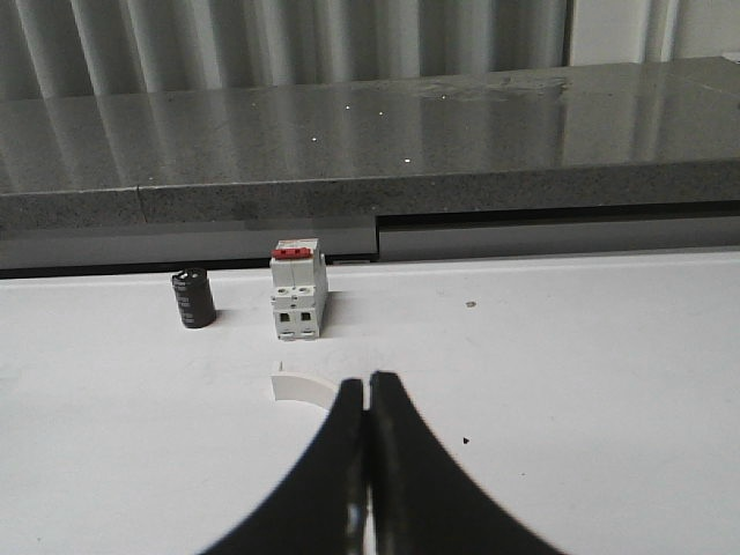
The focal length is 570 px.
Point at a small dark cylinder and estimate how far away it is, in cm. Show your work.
Location: (191, 286)
Edges: (187, 270), (201, 326)
Size in pixels = √((201 − 187)² + (326 − 270)²) = 58 px
True size ≈ 5.1 cm
Distance = focal length × true size / size in pixels = 570 × 5.1 / 58 = 50.1 cm
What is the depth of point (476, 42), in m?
1.012
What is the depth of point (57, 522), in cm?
32.7
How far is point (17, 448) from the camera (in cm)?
38.2
